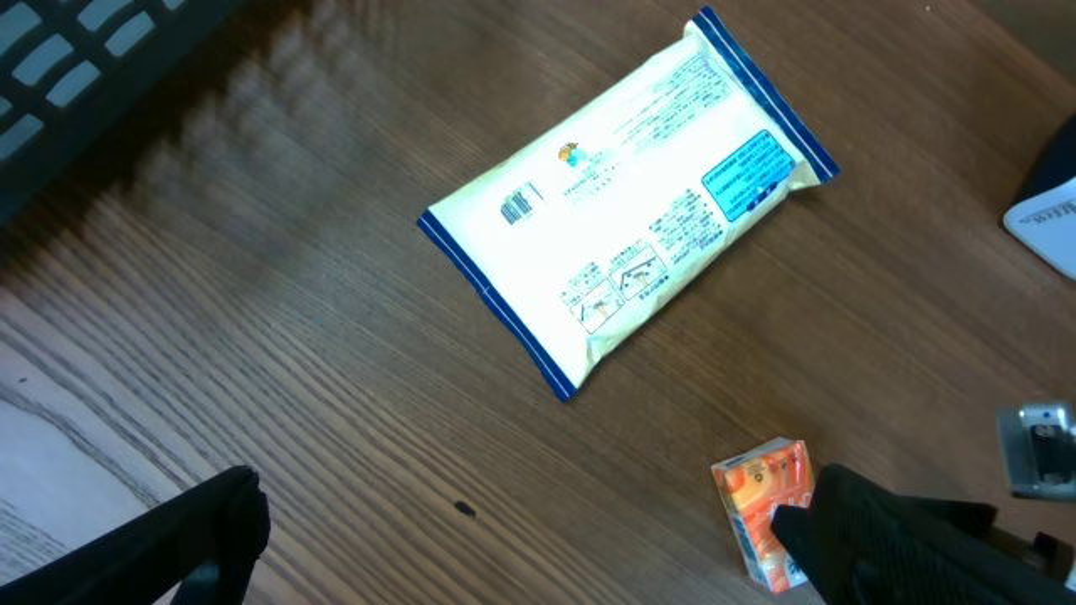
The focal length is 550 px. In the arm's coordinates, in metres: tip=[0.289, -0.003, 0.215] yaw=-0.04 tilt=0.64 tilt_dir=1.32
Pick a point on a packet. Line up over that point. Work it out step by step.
Packet: pixel (584, 229)
Going straight down, the gripper lands at: (471, 427)
Error right in the image ≈ 0.061 m
Error up in the image ≈ 0.117 m
Image right, in the arm's axes = (cos(yaw), sin(yaw)) = (cos(-0.04), sin(-0.04)) = (0.999, -0.040)
Image up, in the arm's axes = (-sin(yaw), cos(yaw)) = (0.040, 0.999)
Move = error right * image right + error up * image up = 0.061 * (0.999, -0.040) + 0.117 * (0.040, 0.999) = (0.066, 0.114) m
Target = tip + move = (0.289, -0.003) + (0.066, 0.114) = (0.355, 0.111) m
Length of the move = sqrt(0.066^2 + 0.114^2) = 0.132 m
Lined up before moving (within 0.02 m)? 0.132 >= 0.02, so no
